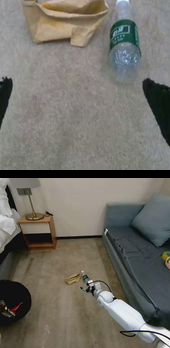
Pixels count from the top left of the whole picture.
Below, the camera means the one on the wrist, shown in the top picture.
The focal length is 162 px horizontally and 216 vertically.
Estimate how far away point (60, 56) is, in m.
0.363
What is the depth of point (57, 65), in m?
0.353
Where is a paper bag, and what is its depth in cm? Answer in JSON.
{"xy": [65, 18], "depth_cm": 36.3}
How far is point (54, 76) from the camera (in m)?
0.340
